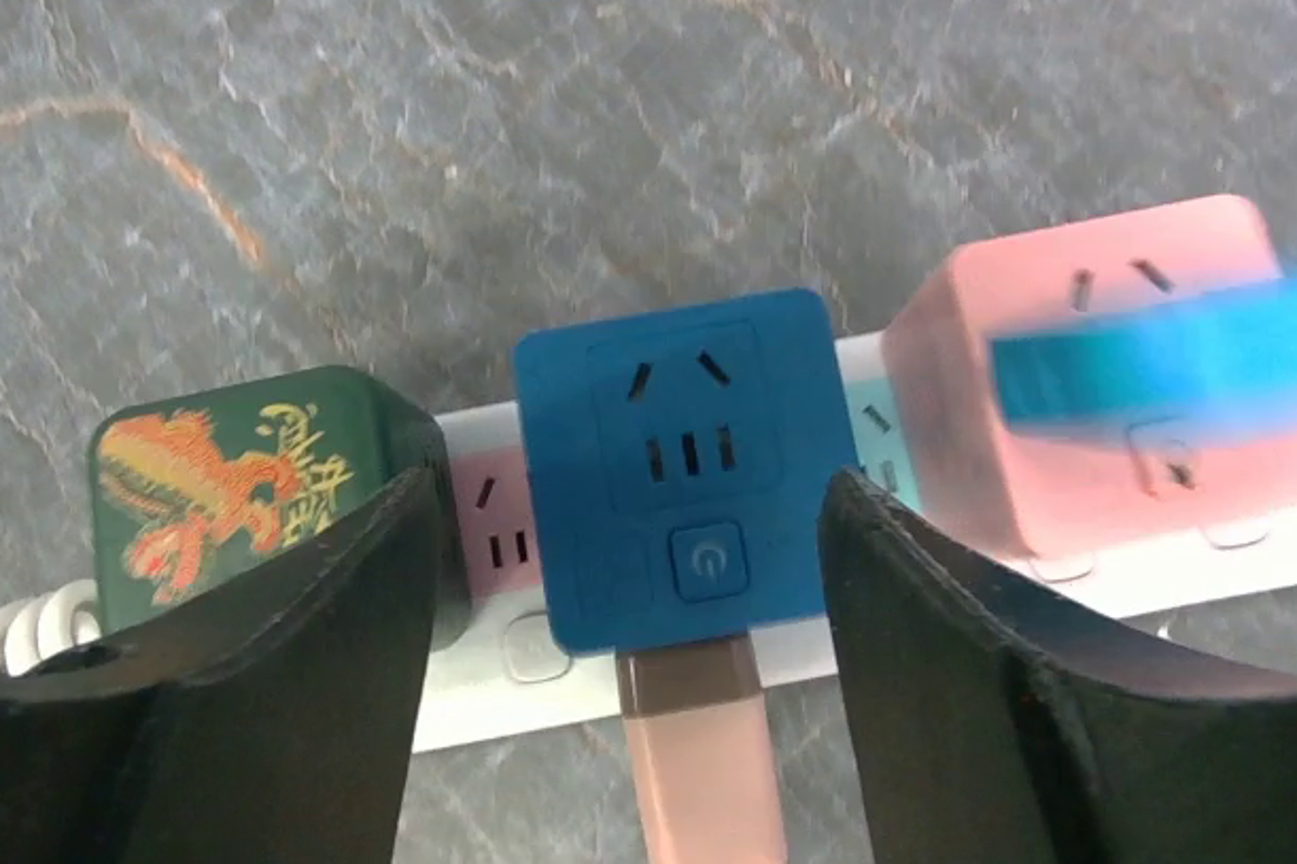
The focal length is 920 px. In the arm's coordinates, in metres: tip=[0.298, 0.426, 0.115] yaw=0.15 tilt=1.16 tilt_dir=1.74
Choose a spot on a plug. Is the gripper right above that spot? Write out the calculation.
Plug: pixel (686, 427)
Spot straight below the gripper: (633, 498)
Error right in the picture ~ 0.009 m
Error up in the picture ~ 0.013 m
Picture right, in the arm's axes = (cos(yaw), sin(yaw)) = (cos(0.15), sin(0.15)) = (0.989, 0.149)
Picture up, in the arm's axes = (-sin(yaw), cos(yaw)) = (-0.149, 0.989)
Move = error right * picture right + error up * picture up = 0.009 * (0.989, 0.149) + 0.013 * (-0.149, 0.989) = (0.007, 0.014) m
Target = tip + move = (0.298, 0.426) + (0.007, 0.014) = (0.305, 0.440) m
Length of the move = sqrt(0.007**2 + 0.014**2) = 0.016 m
Lined up (within 0.02 m)? 0.016 < 0.02, so yes
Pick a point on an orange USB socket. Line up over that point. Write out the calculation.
Orange USB socket: pixel (693, 697)
Spot straight below the gripper: (633, 498)
Error right in the picture ~ 0.010 m
Error up in the picture ~ -0.035 m
Picture right, in the arm's axes = (cos(yaw), sin(yaw)) = (cos(0.15), sin(0.15)) = (0.989, 0.149)
Picture up, in the arm's axes = (-sin(yaw), cos(yaw)) = (-0.149, 0.989)
Move = error right * picture right + error up * picture up = 0.010 * (0.989, 0.149) + (-0.035) * (-0.149, 0.989) = (0.015, -0.033) m
Target = tip + move = (0.298, 0.426) + (0.015, -0.033) = (0.313, 0.393) m
Length of the move = sqrt(0.015**2 + (-0.033)**2) = 0.036 m
Lined up before moving (within 0.02 m)? 0.036 >= 0.02, so no
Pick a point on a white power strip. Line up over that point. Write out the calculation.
White power strip: pixel (510, 688)
Spot straight below the gripper: (633, 498)
Error right in the picture ~ -0.031 m
Error up in the picture ~ -0.036 m
Picture right, in the arm's axes = (cos(yaw), sin(yaw)) = (cos(0.15), sin(0.15)) = (0.989, 0.149)
Picture up, in the arm's axes = (-sin(yaw), cos(yaw)) = (-0.149, 0.989)
Move = error right * picture right + error up * picture up = -0.031 * (0.989, 0.149) + (-0.036) * (-0.149, 0.989) = (-0.025, -0.040) m
Target = tip + move = (0.298, 0.426) + (-0.025, -0.040) = (0.273, 0.386) m
Length of the move = sqrt((-0.025)**2 + (-0.040)**2) = 0.047 m
Lined up before moving (within 0.02 m)? 0.047 >= 0.02, so no
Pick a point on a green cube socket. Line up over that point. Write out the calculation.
Green cube socket: pixel (236, 465)
Spot straight below the gripper: (633, 498)
Error right in the picture ~ -0.073 m
Error up in the picture ~ 0.006 m
Picture right, in the arm's axes = (cos(yaw), sin(yaw)) = (cos(0.15), sin(0.15)) = (0.989, 0.149)
Picture up, in the arm's axes = (-sin(yaw), cos(yaw)) = (-0.149, 0.989)
Move = error right * picture right + error up * picture up = -0.073 * (0.989, 0.149) + 0.006 * (-0.149, 0.989) = (-0.073, -0.005) m
Target = tip + move = (0.298, 0.426) + (-0.073, -0.005) = (0.225, 0.421) m
Length of the move = sqrt((-0.073)**2 + (-0.005)**2) = 0.073 m
Lined up before moving (within 0.02 m)? 0.073 >= 0.02, so no
